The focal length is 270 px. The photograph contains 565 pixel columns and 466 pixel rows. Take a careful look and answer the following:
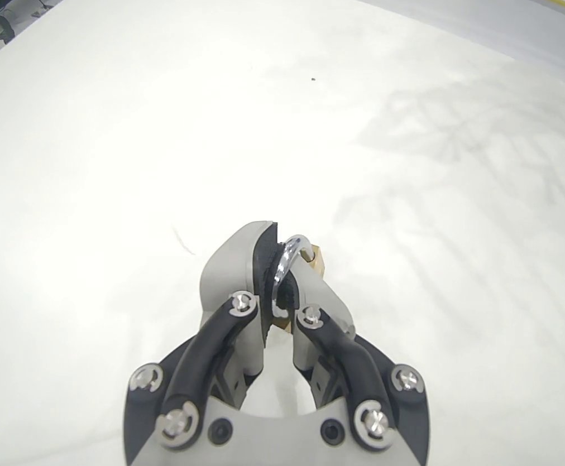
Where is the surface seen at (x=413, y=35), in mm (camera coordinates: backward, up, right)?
(-600, 446, 295)

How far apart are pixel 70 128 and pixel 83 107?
51mm

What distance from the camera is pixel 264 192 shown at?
16.92 inches

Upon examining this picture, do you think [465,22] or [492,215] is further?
[465,22]

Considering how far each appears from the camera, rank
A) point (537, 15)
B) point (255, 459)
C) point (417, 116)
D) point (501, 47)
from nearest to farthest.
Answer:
point (255, 459), point (417, 116), point (501, 47), point (537, 15)

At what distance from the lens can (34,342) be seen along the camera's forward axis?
1.101ft

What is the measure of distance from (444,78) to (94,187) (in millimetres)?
697

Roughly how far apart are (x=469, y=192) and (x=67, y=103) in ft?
2.475

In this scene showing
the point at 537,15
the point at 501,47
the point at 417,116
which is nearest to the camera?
the point at 417,116

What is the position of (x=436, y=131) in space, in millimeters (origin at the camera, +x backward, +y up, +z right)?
(-490, 186, 282)

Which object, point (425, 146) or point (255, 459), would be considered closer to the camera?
point (255, 459)

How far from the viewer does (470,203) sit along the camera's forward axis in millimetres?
432

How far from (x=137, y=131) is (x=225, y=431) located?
20.73 inches

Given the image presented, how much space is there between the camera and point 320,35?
58.7 cm

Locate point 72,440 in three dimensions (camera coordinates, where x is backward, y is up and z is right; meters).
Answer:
(-0.293, -0.255, -0.260)

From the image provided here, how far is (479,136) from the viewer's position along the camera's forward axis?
48.9 centimetres

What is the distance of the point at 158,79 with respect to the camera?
1.730 feet

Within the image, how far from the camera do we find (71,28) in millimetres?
602

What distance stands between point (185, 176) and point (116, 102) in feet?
0.749

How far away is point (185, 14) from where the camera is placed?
2.018ft

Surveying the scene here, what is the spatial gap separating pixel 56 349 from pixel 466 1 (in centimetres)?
260.0

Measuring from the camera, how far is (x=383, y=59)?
1.846 feet

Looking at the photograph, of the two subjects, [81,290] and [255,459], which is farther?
[81,290]
